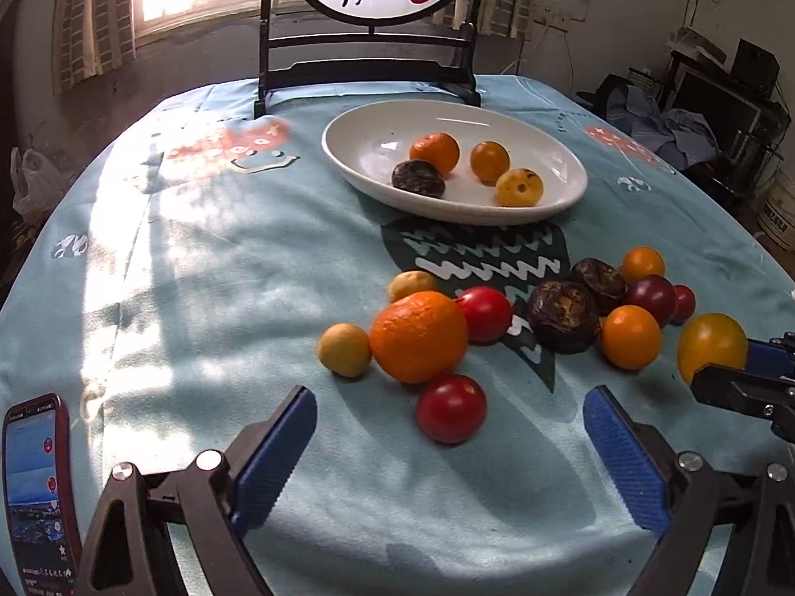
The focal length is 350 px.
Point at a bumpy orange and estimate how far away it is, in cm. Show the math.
Location: (419, 336)
Endpoints: (376, 359), (463, 315)
Apparent size = sqrt((463 - 376)**2 + (359 - 315)**2) = 97 px
True size ~ 4.4 cm
Distance from the camera = focal length * true size / apparent size = 350 * 4.4 / 97 = 15.9 cm
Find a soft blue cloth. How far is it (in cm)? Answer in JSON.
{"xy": [178, 292], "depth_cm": 17.5}
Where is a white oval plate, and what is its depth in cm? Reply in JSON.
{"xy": [368, 141], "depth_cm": 34.3}
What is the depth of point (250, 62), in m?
0.80
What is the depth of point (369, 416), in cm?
15.3
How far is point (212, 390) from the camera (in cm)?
14.2
